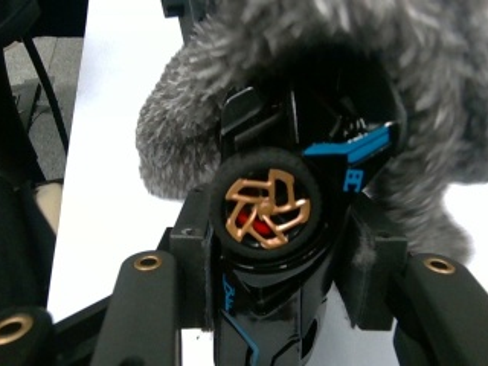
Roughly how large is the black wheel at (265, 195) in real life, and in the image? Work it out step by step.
Physical size ≈ 2.5 cm
Opposite edges: (265, 148), (265, 260)
Apparent size = 260 - 148 = 112 px
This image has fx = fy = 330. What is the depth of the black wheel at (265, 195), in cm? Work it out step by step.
Distance from the camera = focal length * physical size / apparent size = 330 * 2.5 / 112 = 7.4 cm
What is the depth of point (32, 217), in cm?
31.3
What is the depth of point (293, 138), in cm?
7.5
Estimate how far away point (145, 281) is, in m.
0.06
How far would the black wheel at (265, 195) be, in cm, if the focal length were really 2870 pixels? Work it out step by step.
Distance from the camera = focal length * physical size / apparent size = 2870 * 2.5 / 112 = 64.1 cm
